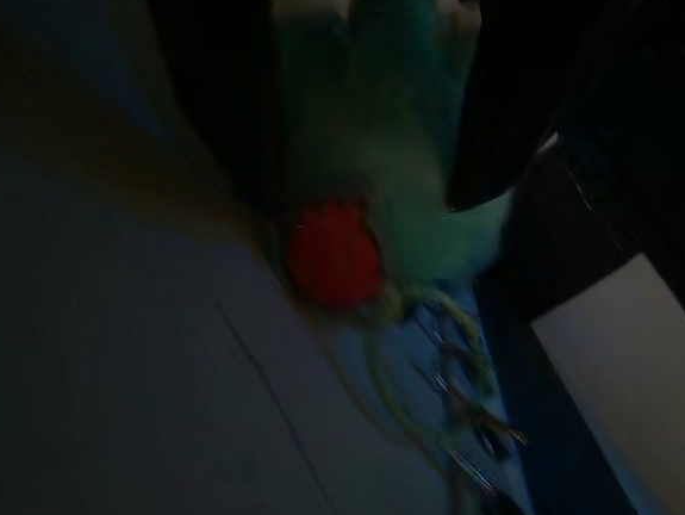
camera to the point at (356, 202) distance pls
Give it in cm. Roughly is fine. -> 10cm
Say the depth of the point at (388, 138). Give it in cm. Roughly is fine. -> 11cm
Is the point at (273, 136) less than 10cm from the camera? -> Yes
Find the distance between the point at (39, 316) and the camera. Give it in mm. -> 78mm
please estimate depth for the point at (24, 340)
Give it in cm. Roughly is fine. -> 8cm
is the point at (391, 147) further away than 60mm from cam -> Yes
